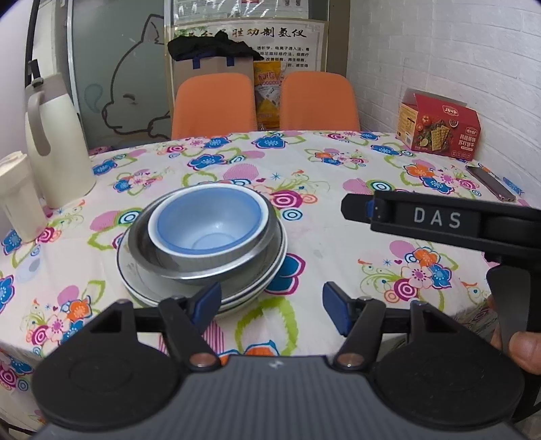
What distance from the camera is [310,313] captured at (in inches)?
8.88

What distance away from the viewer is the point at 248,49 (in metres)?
1.089

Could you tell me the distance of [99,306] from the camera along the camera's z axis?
0.699 feet

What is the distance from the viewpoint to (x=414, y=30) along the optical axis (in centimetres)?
67.7

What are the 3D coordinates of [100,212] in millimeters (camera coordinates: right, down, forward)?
(-307, -21, 353)

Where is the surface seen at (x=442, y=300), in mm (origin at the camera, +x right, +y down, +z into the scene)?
(181, 83, 228)

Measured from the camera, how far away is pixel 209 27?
1.095 meters

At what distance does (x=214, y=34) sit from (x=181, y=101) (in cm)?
60.9

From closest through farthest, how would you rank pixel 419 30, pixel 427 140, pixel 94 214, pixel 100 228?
pixel 100 228
pixel 94 214
pixel 427 140
pixel 419 30

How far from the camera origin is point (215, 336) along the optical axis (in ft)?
0.665

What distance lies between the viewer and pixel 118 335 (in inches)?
2.37

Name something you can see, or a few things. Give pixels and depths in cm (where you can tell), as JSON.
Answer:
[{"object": "small white cup", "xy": [16, 196]}, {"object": "steel bowl", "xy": [216, 261], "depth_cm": 19.5}, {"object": "red cracker box", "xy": [440, 127], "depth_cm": 54.4}, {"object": "cream jug", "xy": [56, 141]}, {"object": "table", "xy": [338, 243], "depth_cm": 30.5}, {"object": "blue bowl", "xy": [206, 222], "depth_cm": 28.0}]

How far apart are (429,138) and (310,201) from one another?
45.2 cm

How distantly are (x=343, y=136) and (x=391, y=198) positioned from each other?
60.9cm

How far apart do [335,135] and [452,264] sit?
19.18 inches

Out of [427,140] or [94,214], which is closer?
[94,214]

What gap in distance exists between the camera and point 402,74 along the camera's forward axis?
0.854 m

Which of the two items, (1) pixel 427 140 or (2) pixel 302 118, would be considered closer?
(1) pixel 427 140
